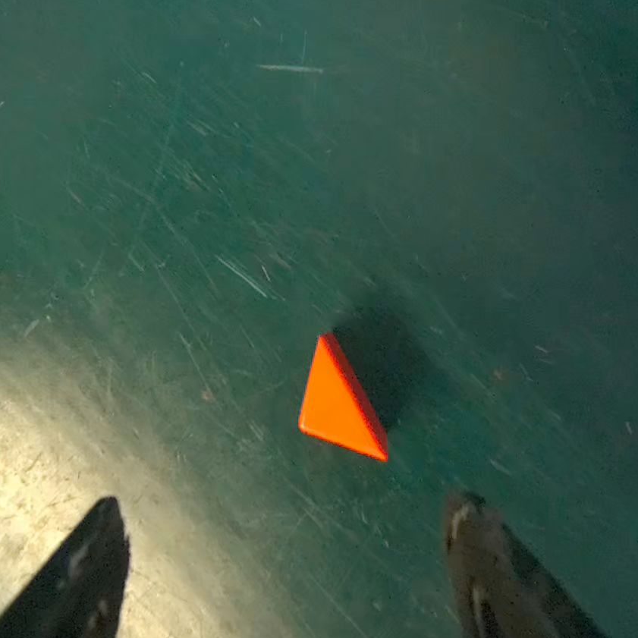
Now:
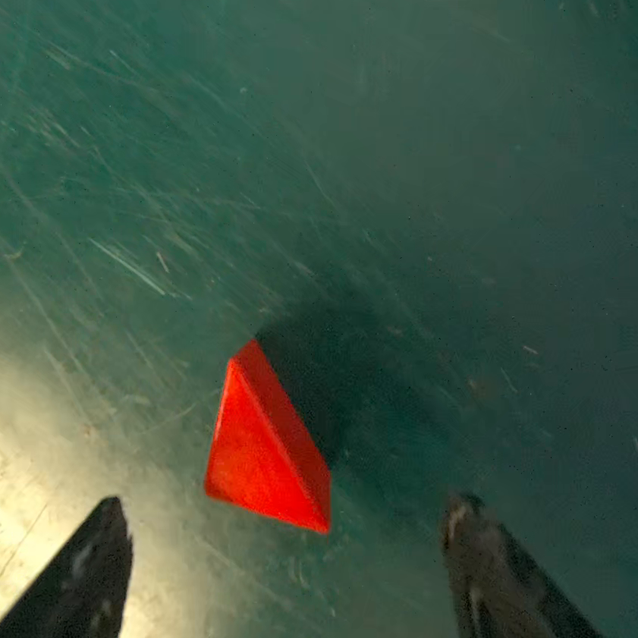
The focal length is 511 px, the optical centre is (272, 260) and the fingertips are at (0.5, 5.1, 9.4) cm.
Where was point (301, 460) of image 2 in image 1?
[366, 413]
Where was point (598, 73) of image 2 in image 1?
[595, 143]
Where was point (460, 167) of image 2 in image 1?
[488, 210]
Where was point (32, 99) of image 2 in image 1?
[178, 156]
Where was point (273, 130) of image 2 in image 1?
[349, 181]
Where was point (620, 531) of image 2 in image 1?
[616, 495]
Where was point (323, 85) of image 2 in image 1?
[386, 149]
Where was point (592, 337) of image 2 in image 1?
[591, 341]
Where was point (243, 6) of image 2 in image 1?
[329, 92]
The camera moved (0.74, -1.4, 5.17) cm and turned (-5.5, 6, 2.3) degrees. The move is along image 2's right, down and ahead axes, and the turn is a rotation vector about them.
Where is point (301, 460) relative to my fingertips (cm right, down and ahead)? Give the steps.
Same point in image 1: (366, 413)
Lens distortion: small
With the camera's turn undone = (366, 413) rotated by (5.5, -6, -2.3) degrees = (315, 356)
Parallax in y = 356 - 460 = -104 px
Pixels from centre = 356 - 260 = 96 px
Depth = (focal length × move down - pixels from centre × move ahead) / parallax = (511 × (-1.4) - 96 × 5.17) / (-104) = (-715.4 - 496.32) / (-104) = -1211.72 / (-104) = 11.7 cm
Right of the camera ≈ 0.7 cm
Down from the camera ≈ 4.2 cm
From the fingertips = (right, down, depth) - fingertips = (0.7, 4.2, 11.7) - (0.5, 5.1, 9.4) = (0.2, -0.9, 2.3) cm
Would closing now pinch that exact spot? no
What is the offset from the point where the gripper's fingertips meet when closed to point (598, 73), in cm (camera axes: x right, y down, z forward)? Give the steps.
Same point in image 1: (595, 143)
Lens distortion: small
With the camera's turn undone = (595, 143) rotated by (5.5, -6, -2.3) degrees = (526, 87)
Parallax in x = 526 - 598 = -72 px
Pixels from centre = 526 - 272 = 254 px
Depth = (focal length × move right - pixels from centre × move ahead) / parallax = (511 × 0.74 - 254 × 5.17) / (-72) = (378.14 - 1313.18) / (-72) = -935.04 / (-72) = 13.0 cm
Right of the camera ≈ 8.4 cm
Down from the camera ≈ -4.4 cm
From the fingertips = (right, down, depth) - fingertips = (8.4, -4.4, 13.0) - (0.5, 5.1, 9.4) = (7.9, -9.5, 3.6) cm
Would closing now pinch that exact spot? no
